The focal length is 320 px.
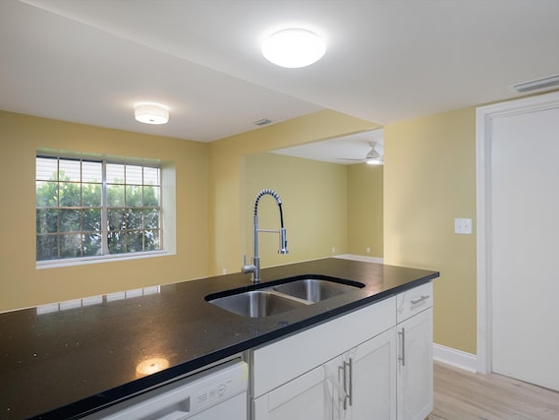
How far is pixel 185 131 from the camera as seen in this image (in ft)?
14.6

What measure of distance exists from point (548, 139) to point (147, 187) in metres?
4.78

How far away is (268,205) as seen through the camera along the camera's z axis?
636 cm

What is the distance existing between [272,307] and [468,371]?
79.3 inches

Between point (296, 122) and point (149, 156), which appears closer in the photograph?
point (296, 122)

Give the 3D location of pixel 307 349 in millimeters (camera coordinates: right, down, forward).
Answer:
(107, 522, 1188)

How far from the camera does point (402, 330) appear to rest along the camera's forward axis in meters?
1.67

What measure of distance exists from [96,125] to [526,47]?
4338 mm

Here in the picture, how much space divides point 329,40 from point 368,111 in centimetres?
126

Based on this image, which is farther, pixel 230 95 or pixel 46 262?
pixel 46 262

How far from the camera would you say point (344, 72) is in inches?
79.8

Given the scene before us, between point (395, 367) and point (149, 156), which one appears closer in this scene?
point (395, 367)

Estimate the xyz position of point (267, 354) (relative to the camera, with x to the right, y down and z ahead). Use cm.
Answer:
(-4, 48, 105)

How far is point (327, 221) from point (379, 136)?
10.4 ft

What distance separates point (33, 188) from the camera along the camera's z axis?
3684 millimetres

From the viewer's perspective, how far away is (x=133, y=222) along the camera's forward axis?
4742 mm

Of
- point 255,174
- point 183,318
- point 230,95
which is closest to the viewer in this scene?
point 183,318

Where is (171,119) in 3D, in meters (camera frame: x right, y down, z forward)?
(-1.31, -1.09, 3.84)

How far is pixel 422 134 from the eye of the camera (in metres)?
2.95

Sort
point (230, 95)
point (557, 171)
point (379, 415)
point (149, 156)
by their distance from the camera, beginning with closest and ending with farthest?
point (379, 415), point (557, 171), point (230, 95), point (149, 156)

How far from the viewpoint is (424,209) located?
2.95 meters

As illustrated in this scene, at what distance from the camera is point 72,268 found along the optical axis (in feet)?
12.8

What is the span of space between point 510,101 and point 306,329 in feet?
8.13
